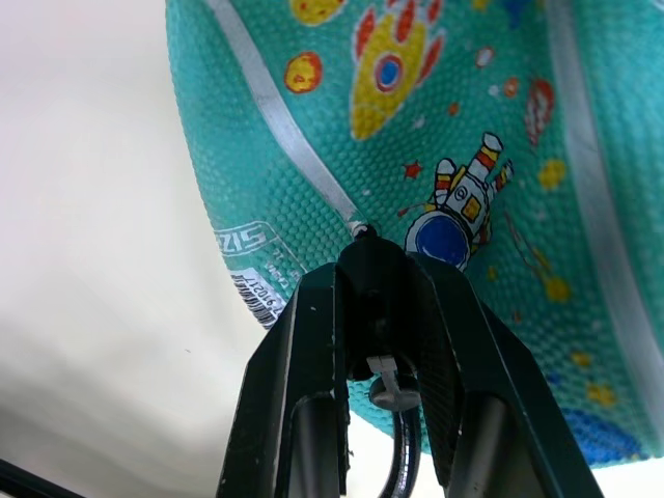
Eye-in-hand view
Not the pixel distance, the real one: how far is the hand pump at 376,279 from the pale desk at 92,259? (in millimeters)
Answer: 114mm.
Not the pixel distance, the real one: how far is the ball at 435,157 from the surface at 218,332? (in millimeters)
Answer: 107mm.
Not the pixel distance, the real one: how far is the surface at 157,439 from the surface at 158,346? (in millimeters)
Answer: 35mm.
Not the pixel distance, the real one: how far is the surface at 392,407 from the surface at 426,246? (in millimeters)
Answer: 44mm.
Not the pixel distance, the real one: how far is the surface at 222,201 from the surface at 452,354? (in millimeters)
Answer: 74mm.
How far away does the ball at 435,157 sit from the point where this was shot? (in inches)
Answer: 4in.
